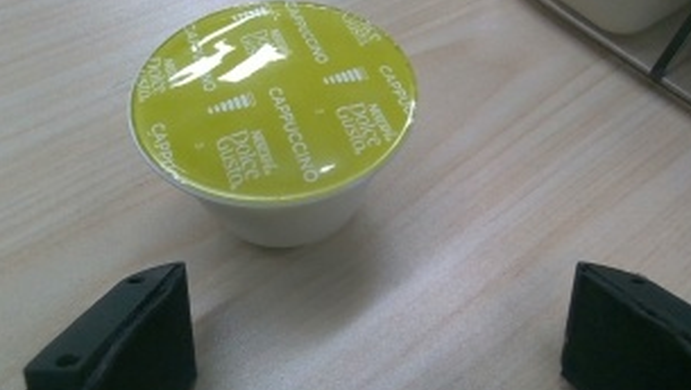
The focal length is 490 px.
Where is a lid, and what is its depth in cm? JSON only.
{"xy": [275, 94], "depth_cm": 9.3}
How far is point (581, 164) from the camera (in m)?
0.13
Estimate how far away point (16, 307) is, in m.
0.11
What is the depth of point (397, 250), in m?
0.12
